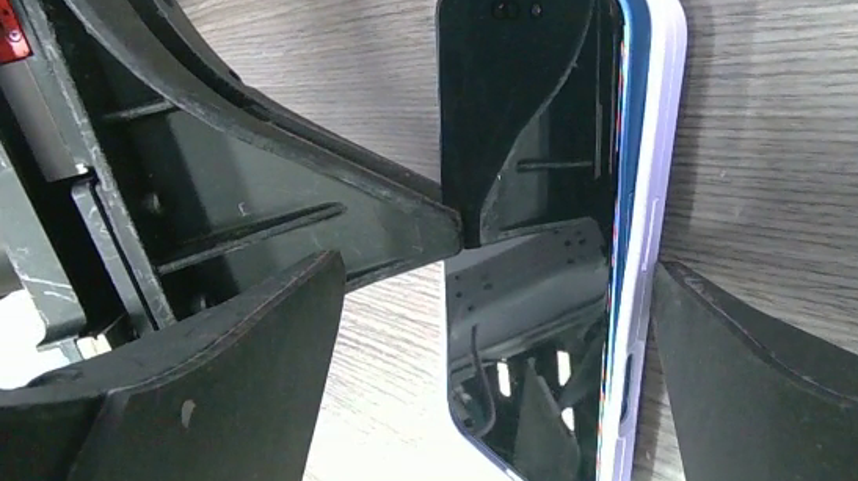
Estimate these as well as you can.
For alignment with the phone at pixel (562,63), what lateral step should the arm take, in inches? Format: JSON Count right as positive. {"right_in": 0.6}
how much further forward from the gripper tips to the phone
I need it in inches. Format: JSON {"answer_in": 1.3}
